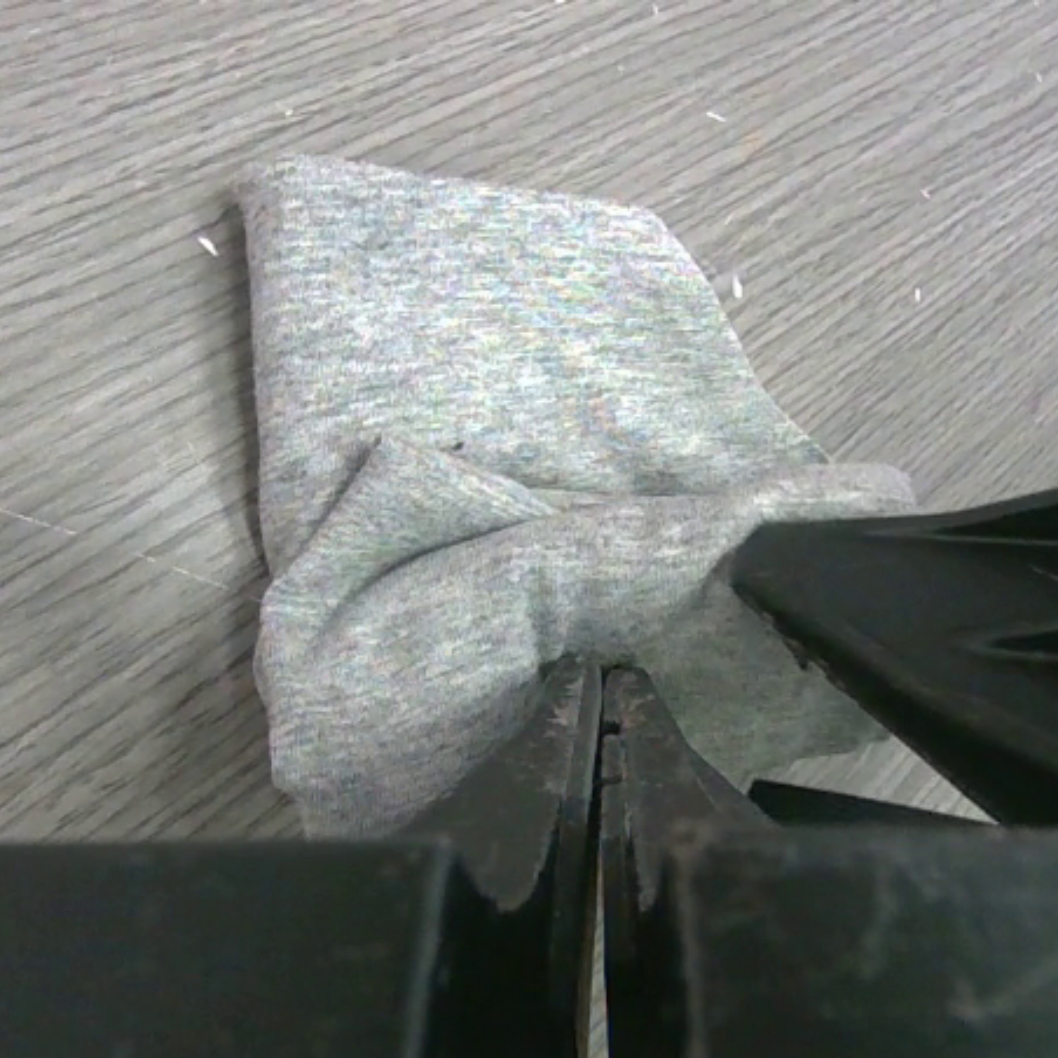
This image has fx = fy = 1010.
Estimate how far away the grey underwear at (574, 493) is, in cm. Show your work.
Real span ≈ 10.2 cm
Opposite edges: (258, 506), (909, 481)
Apparent span = √((909 − 258)² + (506 − 481)²) = 651 px
Depth = focal length × real span ÷ apparent span = 1010 × 10.2 ÷ 651 = 15.8 cm
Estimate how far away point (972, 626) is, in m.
0.117
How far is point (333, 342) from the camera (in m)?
0.144
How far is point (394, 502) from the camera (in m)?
0.140
